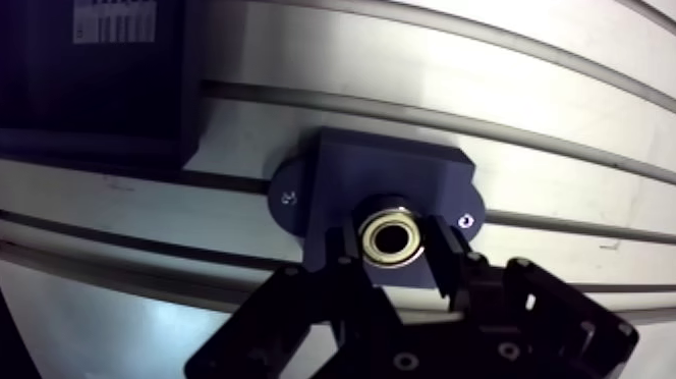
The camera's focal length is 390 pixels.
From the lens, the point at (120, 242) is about 8.7 inches away.
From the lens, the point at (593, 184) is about 8.3 inches away.
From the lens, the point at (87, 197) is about 8.1 inches away.
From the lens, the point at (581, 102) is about 7.5 inches away.
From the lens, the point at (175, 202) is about 8.2 inches away.
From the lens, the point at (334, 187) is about 7.1 inches away.
